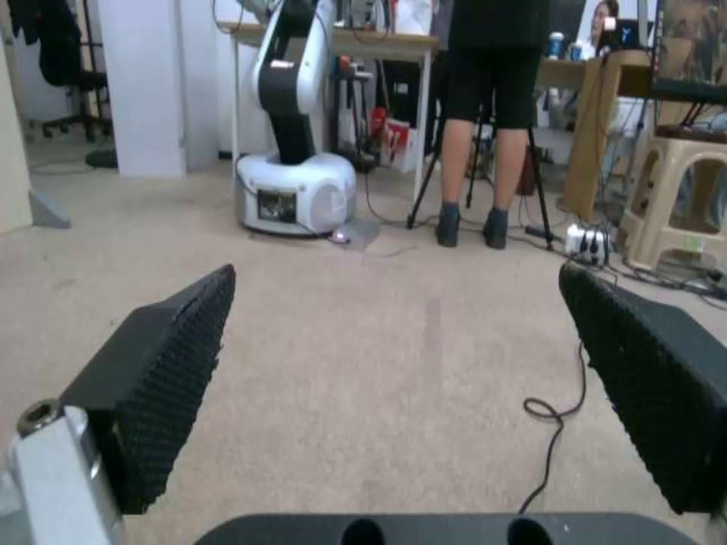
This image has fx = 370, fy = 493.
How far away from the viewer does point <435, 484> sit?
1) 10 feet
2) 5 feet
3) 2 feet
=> 3) 2 feet
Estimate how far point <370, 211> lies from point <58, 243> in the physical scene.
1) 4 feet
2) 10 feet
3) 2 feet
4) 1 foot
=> 1) 4 feet
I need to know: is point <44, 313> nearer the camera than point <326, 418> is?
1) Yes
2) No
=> 2) No
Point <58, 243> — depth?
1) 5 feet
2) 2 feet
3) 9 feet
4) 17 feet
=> 1) 5 feet
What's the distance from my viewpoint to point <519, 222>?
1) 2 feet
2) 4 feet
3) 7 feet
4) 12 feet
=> 3) 7 feet
